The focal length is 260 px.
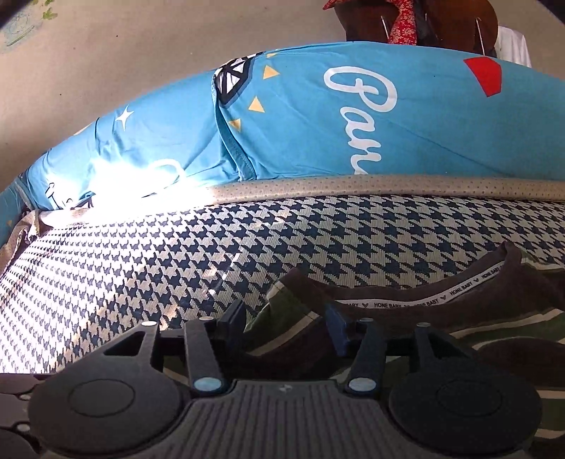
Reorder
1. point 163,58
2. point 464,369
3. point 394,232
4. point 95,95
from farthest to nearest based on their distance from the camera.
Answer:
point 163,58 > point 95,95 > point 394,232 > point 464,369

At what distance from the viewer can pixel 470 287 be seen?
15.4 centimetres

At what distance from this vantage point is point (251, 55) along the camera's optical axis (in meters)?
0.29

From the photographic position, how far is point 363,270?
20.4cm

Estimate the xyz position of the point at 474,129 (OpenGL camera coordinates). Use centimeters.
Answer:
(22.7, 13.8, -23.1)

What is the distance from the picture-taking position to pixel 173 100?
12.15 inches

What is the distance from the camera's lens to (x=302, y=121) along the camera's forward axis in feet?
0.93

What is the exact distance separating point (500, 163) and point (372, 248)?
0.730 ft

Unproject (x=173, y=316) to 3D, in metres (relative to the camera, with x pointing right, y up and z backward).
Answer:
(-0.097, -0.063, -0.210)

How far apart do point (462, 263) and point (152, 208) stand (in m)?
0.39

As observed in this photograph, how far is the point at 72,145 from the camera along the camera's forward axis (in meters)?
0.38

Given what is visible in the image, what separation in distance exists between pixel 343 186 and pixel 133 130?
33.3 centimetres

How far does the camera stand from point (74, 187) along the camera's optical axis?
41.5 centimetres

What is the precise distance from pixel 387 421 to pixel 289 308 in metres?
0.14

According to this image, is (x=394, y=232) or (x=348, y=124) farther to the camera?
(x=348, y=124)

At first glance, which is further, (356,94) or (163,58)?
(163,58)

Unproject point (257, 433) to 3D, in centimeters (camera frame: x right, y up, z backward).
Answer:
(-0.5, -3.7, -4.2)

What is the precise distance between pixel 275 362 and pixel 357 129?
0.838 ft

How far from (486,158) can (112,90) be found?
3.401 ft

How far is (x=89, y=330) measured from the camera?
0.708 ft

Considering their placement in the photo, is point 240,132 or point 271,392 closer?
point 271,392

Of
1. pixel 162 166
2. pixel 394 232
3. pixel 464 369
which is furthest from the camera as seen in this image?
pixel 162 166

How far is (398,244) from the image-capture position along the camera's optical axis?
0.703 ft
